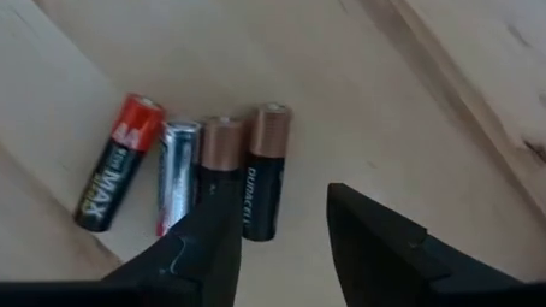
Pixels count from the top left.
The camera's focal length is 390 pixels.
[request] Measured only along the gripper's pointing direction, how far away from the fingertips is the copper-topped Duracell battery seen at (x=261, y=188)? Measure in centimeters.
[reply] Around 2.4 centimeters to go.
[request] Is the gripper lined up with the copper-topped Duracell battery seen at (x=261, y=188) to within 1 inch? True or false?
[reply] true
